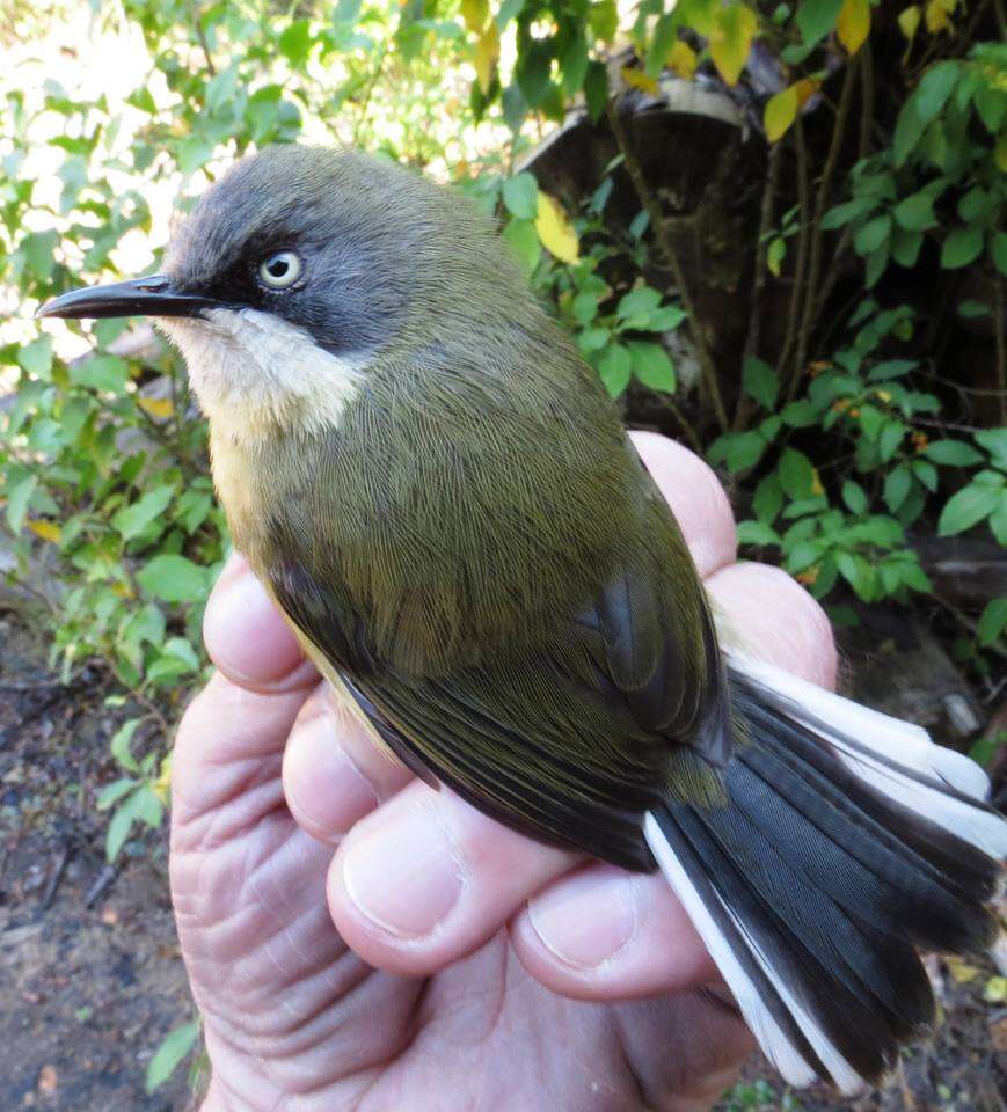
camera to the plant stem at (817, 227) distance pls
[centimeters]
approximately 76 cm
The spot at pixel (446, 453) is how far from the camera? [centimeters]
approximately 45 cm
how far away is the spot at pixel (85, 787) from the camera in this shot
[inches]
approximately 34 in
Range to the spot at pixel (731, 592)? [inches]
approximately 21 in
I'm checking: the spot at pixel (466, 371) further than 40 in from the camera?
no
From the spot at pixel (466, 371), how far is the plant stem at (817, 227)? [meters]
approximately 0.37 m
